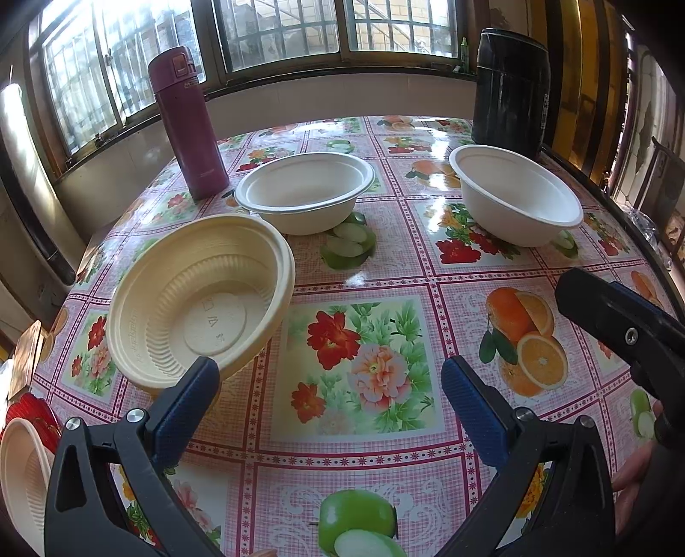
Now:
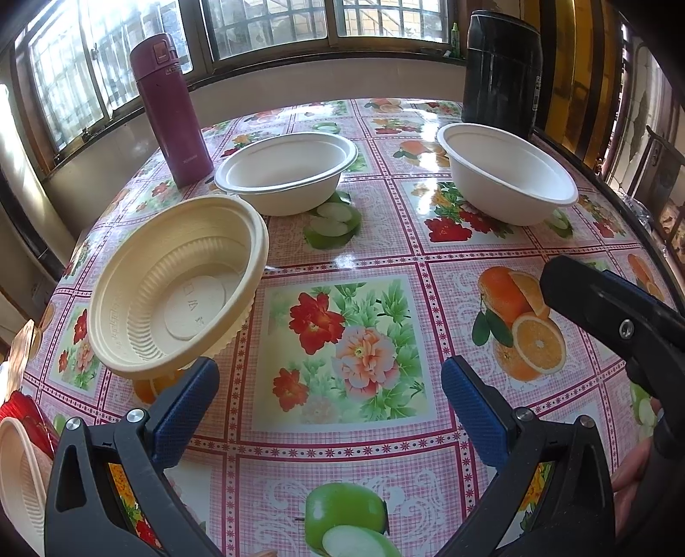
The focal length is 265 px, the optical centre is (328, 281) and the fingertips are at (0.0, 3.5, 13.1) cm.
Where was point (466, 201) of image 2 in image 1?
[476, 222]
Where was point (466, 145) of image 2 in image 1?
[477, 167]
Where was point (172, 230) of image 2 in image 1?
[192, 245]
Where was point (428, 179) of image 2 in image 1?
[439, 200]
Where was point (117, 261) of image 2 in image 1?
[136, 272]
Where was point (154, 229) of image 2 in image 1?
[175, 243]
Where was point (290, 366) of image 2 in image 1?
[308, 380]
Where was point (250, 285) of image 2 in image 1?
[281, 306]
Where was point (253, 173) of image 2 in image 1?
[272, 192]
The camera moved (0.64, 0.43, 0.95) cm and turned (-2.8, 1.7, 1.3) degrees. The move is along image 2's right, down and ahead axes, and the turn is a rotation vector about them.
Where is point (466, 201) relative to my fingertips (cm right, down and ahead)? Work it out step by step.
Match in image 1: (476, 222)
Lens distortion: too large to triangulate
Estimated depth ≈ 22.5 cm
Right of the camera ≈ 13.4 cm
Down from the camera ≈ -7.8 cm
From the fingertips = (right, down, depth) - fingertips = (13.4, -7.8, 22.5) - (0.0, 3.5, 13.1) = (13.4, -11.3, 9.4) cm
Between the fingers? no
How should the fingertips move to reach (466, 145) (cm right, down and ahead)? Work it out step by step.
Match in image 1: (477, 167)
Lens distortion: too large to triangulate
Estimated depth ≈ 22.9 cm
Right of the camera ≈ 14.8 cm
Down from the camera ≈ -14.7 cm
From the fingertips = (right, down, depth) - fingertips = (14.8, -14.7, 22.9) - (0.0, 3.5, 13.1) = (14.8, -18.2, 9.8) cm
Between the fingers? no
